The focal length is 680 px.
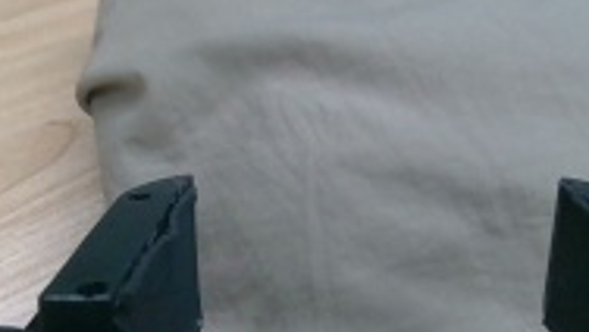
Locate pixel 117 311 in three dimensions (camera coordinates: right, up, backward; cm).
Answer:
(-1.8, -1.5, -7.0)

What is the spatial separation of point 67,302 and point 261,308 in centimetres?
5.8

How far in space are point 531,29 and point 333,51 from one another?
0.04 m

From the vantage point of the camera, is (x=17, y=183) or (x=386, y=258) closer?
(x=386, y=258)

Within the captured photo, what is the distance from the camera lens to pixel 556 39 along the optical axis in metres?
0.15

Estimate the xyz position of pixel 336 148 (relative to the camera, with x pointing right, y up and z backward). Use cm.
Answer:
(0.8, 0.3, -13.3)

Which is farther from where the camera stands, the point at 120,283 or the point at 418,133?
the point at 418,133

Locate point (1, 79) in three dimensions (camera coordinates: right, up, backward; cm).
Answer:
(-8.6, 2.5, -20.2)

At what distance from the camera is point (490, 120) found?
137 millimetres

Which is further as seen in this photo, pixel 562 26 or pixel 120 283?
pixel 562 26

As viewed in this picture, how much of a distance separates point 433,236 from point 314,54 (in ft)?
0.14

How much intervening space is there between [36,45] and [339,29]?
0.11m

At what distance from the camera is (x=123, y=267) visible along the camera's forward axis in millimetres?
75

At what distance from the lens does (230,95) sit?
0.14 m

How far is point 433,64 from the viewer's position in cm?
14.1

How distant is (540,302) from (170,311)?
78mm

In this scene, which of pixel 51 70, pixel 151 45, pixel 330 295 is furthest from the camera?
pixel 51 70

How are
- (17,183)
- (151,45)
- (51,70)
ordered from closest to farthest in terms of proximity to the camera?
(151,45) < (17,183) < (51,70)

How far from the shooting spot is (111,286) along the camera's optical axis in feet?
0.23

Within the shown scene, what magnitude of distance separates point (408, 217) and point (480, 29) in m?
0.05

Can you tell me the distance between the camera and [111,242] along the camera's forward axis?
8.1 centimetres

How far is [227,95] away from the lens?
0.14 meters

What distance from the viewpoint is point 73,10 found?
22.4 centimetres
